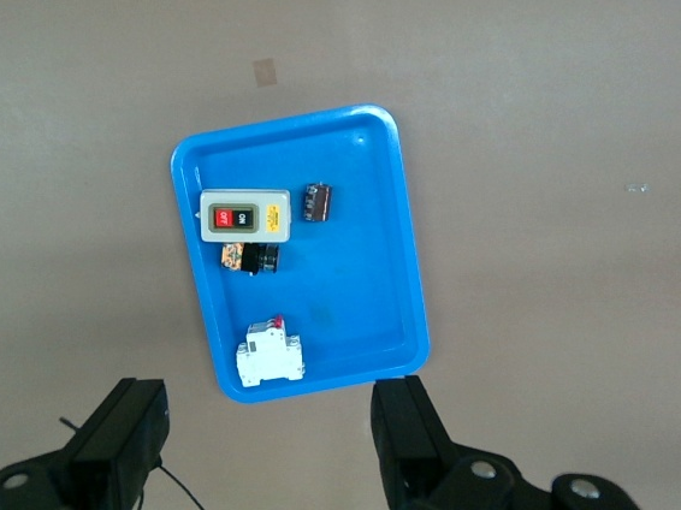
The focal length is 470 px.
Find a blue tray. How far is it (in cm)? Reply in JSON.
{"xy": [345, 286], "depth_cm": 58.5}
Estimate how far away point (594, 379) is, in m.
0.61
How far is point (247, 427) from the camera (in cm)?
61.2
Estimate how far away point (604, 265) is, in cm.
58.5
